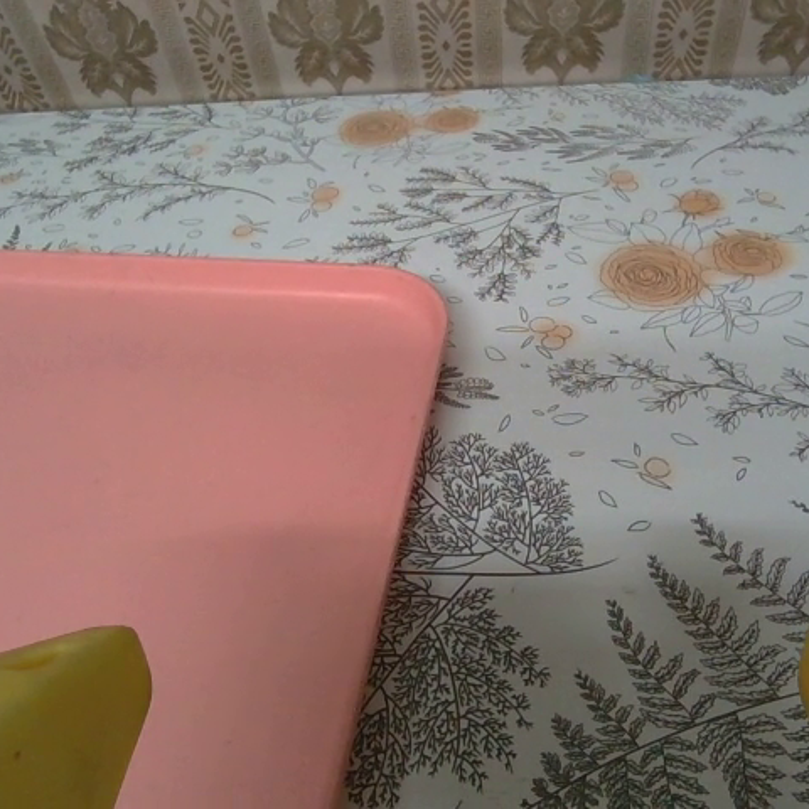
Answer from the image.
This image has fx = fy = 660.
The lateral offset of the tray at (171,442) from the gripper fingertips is 9.7 centimetres to the left.
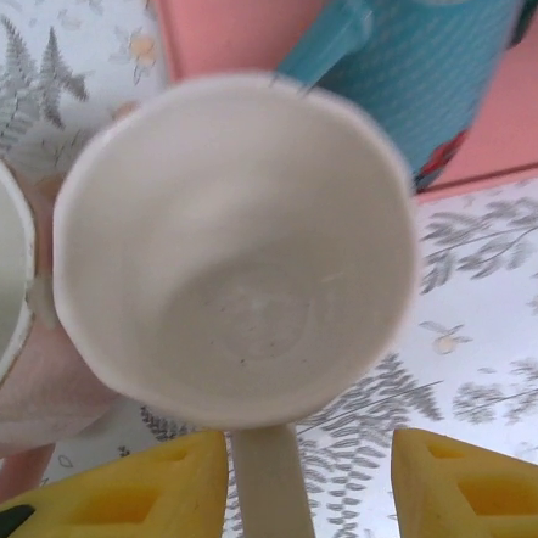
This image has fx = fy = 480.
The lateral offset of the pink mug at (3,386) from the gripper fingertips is 6.5 centimetres to the left.
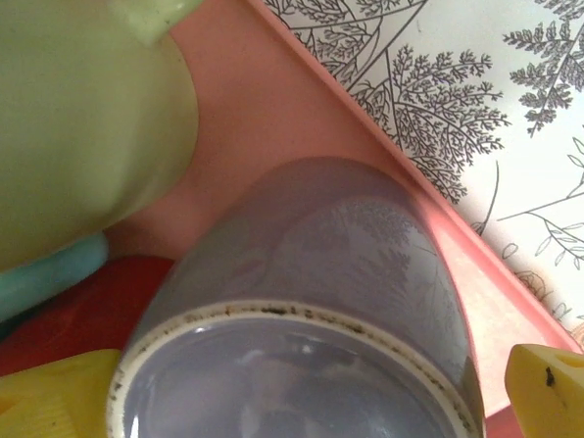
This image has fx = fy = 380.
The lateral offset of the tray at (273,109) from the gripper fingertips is 1.4 centimetres to the left.
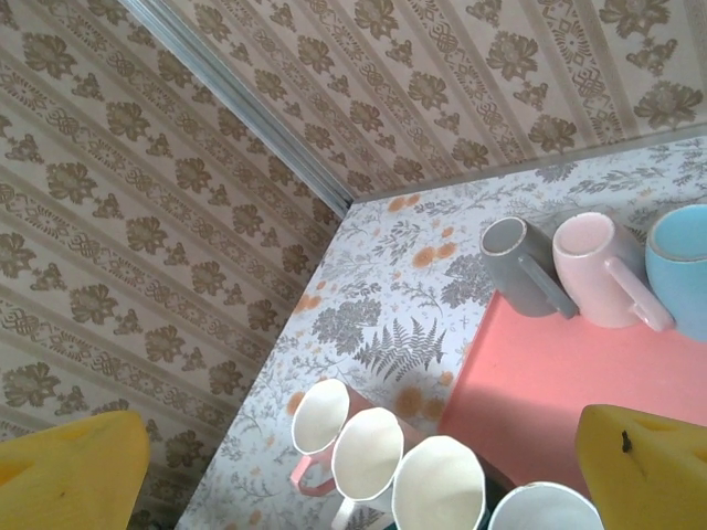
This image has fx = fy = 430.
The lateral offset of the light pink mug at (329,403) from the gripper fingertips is 2.8 centimetres to the left.
